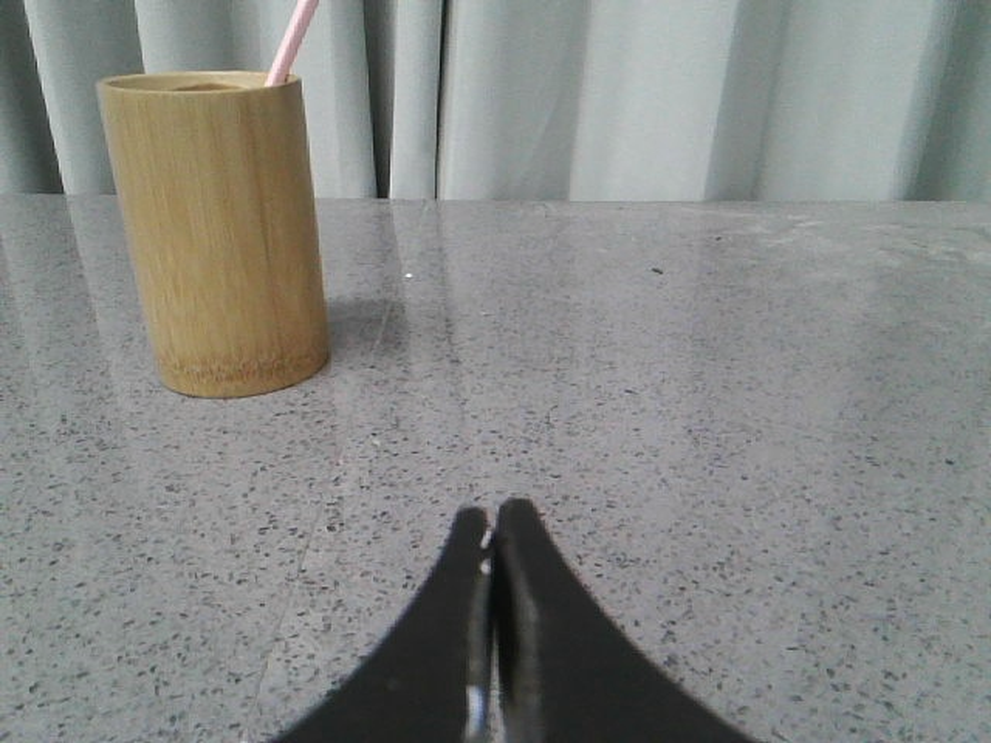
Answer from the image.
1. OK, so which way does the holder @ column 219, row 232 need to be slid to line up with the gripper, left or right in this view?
right
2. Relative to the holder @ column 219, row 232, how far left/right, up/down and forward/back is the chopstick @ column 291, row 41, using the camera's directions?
20 millimeters right, 88 millimeters up and 33 millimeters forward
